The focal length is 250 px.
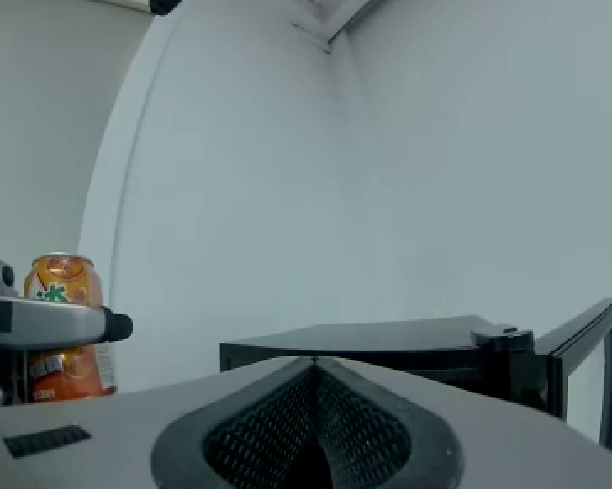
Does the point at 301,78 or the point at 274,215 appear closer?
the point at 274,215

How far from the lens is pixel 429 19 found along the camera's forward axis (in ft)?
2.911

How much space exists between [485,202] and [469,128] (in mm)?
291

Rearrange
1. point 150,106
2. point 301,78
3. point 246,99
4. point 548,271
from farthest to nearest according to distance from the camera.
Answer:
point 301,78 > point 246,99 > point 150,106 > point 548,271

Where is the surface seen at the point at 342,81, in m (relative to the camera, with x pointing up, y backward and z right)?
(0.952, -1.318, 0.206)

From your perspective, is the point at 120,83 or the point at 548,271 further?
the point at 120,83

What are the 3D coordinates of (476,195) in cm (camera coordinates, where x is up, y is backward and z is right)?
(17.1, -78.2, 60.0)

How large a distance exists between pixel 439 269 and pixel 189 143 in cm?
102.3

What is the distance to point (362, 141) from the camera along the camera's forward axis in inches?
46.95

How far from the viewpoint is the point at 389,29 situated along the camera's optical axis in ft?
3.553

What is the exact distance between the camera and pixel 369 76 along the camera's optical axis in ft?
3.950

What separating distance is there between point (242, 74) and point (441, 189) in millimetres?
989

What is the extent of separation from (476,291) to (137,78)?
142.8 centimetres

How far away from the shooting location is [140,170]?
28.08 inches

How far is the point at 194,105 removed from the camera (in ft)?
2.800

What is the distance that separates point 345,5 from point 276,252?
1495mm

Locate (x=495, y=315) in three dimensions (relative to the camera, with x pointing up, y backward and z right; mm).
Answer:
(-237, -706, 622)

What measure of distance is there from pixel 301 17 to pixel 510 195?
60.12 inches

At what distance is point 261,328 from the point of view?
2.743 ft

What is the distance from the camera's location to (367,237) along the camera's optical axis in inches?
45.13

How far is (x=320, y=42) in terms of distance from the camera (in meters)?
1.383

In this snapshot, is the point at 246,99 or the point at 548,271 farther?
the point at 246,99

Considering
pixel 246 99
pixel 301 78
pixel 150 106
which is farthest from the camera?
pixel 301 78
